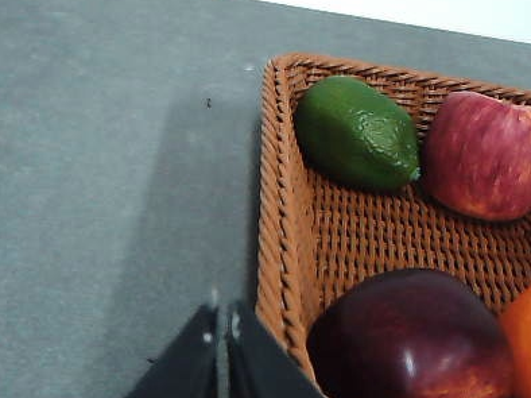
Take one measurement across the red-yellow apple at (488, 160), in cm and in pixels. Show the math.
Actual size ~ 6.4 cm
Endpoints: (476, 216), (502, 101)
Apparent size = sqrt((502 - 476)**2 + (216 - 101)**2) = 118 px
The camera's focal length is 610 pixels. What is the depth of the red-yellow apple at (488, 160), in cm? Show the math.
Depth = focal length * actual size / apparent size = 610 * 6.4 / 118 = 33.1 cm
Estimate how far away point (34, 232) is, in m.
0.316
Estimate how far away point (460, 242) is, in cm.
34.6
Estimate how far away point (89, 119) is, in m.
0.423
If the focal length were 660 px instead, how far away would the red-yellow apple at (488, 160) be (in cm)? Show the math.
Depth = focal length * actual size / apparent size = 660 * 6.4 / 118 = 35.8 cm
